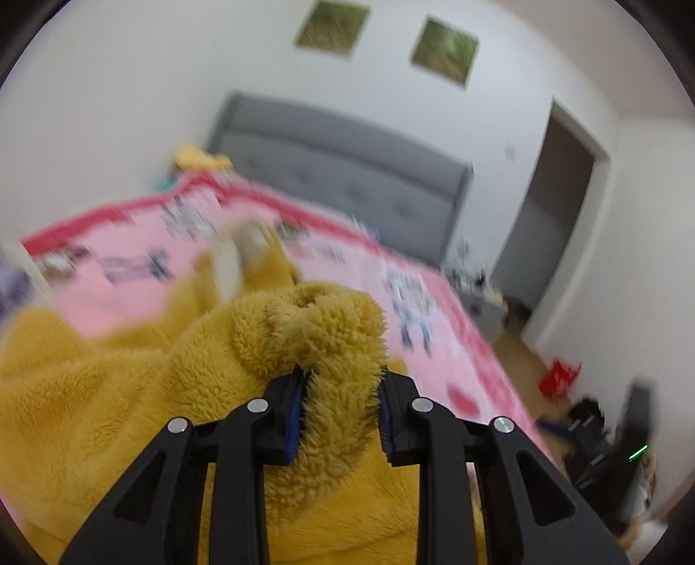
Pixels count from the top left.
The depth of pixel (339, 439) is 8.0 cm.
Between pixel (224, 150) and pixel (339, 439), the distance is 167.8 cm.
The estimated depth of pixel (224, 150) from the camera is 132.4 cm.
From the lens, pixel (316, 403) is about 8.3 cm away.
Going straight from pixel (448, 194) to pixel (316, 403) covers 154.1 cm.
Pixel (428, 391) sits 43.4 cm from the camera.
